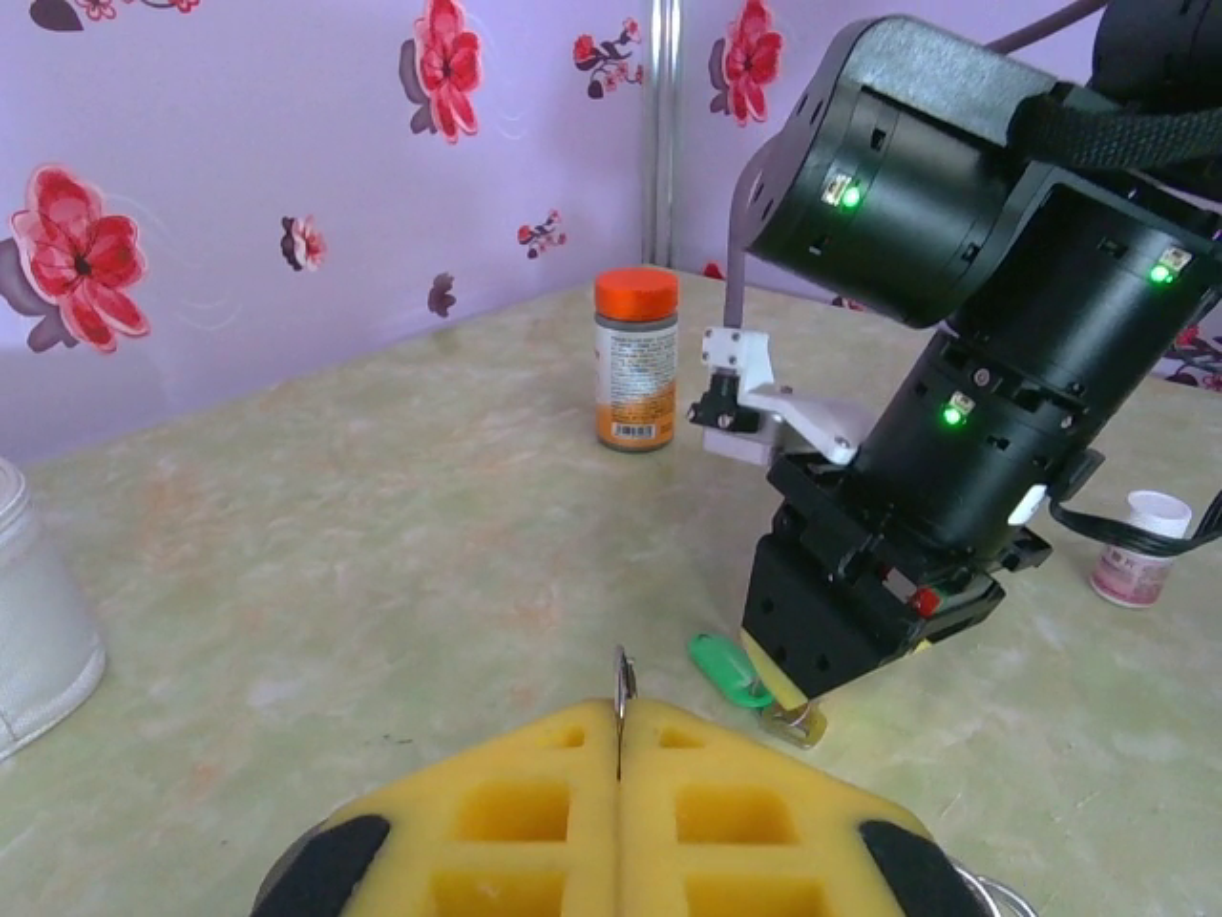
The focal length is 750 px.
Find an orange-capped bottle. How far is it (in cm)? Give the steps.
Position in the image: (634, 297)
Edges: (635, 268), (635, 451)
Span in pixels = 451 − 268 = 183 px
Actual span ≈ 11.6 cm
Distance = focal length × actual span ÷ span in pixels = 750 × 11.6 ÷ 183 = 47.5 cm
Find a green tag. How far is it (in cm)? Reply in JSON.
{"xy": [718, 658], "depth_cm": 32.1}
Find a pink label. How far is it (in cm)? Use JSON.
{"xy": [1131, 577], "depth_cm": 34.9}
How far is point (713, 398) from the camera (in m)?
0.297
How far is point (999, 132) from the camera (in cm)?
18.8
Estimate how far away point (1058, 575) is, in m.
0.377
